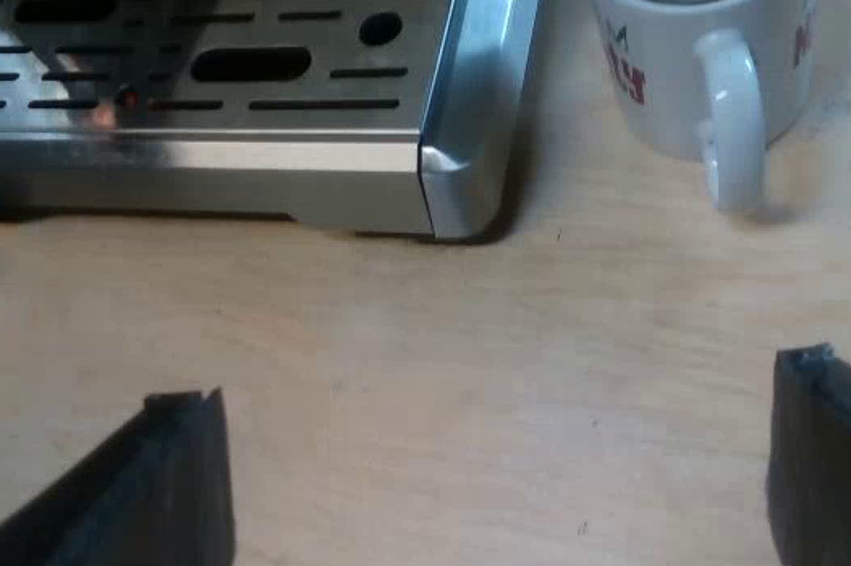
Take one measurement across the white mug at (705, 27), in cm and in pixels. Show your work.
Physical size ~ 7.8 cm
Edges: (599, 23), (811, 31)
Apparent size = sqrt((811 - 599)**2 + (31 - 23)**2) = 212 px
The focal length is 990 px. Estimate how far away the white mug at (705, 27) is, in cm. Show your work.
Distance from the camera = focal length * physical size / apparent size = 990 * 7.8 / 212 = 36.4 cm
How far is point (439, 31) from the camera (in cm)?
40.9
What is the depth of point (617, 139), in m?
0.430
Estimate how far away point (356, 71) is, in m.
0.408
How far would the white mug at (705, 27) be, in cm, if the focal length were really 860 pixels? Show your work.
Distance from the camera = focal length * physical size / apparent size = 860 * 7.8 / 212 = 31.6 cm
